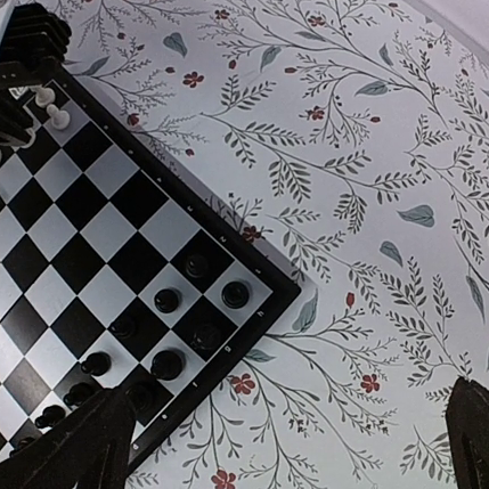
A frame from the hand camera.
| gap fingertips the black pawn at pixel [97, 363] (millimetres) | 181 |
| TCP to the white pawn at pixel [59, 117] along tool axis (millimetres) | 207 |
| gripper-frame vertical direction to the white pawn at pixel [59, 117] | up |
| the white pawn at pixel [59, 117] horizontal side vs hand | left |
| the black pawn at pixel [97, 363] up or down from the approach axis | down |
